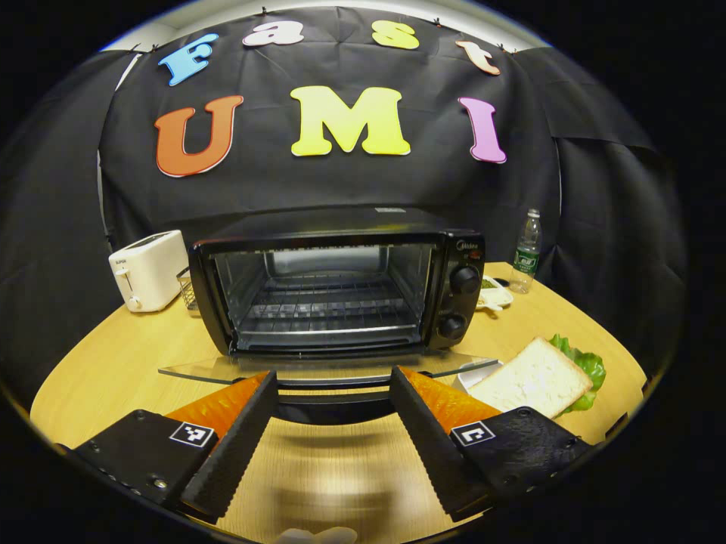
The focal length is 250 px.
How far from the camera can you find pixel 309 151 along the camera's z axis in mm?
528

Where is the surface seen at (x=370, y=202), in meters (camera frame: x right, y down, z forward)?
(0.021, -0.200, 0.593)

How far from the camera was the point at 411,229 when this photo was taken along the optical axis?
0.766ft

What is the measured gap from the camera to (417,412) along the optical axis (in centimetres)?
9.4

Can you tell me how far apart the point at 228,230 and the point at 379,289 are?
0.248 m

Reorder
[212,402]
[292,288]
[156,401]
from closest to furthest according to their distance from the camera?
[212,402], [156,401], [292,288]

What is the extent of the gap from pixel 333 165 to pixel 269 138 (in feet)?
0.622

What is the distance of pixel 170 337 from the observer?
293 millimetres

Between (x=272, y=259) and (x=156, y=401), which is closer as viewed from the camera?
(x=156, y=401)

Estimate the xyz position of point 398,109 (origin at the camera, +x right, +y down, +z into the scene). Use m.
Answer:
(0.116, -0.519, 0.532)

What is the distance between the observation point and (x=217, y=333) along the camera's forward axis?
0.784ft

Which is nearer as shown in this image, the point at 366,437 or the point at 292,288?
the point at 366,437

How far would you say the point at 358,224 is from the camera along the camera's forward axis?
24.8 centimetres

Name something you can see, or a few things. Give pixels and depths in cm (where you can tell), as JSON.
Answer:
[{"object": "bare rack", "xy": [328, 306], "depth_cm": 34.9}, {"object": "counter", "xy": [113, 370]}]

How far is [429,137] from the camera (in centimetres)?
56.6

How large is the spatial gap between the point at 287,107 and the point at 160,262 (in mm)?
541

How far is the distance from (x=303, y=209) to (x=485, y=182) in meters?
0.551

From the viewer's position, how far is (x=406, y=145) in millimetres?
566
